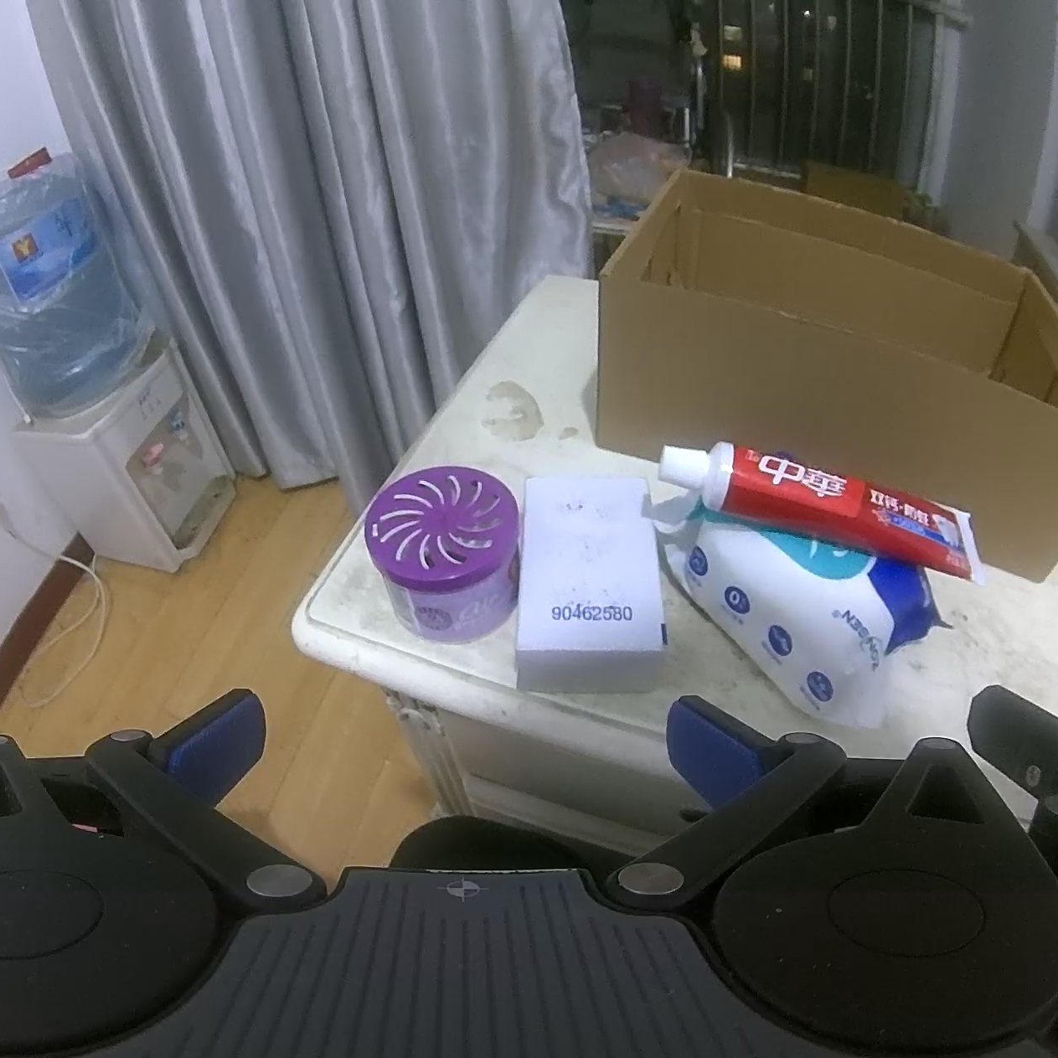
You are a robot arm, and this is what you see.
Does the red toothpaste tube appear somewhere other than left of the photo's centre?
yes
To get the blue-and-white wipes pack sliding toward the purple air-freshener jar, which side of it do I hit, left or right, camera view?
right
If the purple air-freshener jar stays put and the red toothpaste tube is nudged so they touch, which way is the red toothpaste tube nudged, left or right, as the camera sees it?
left
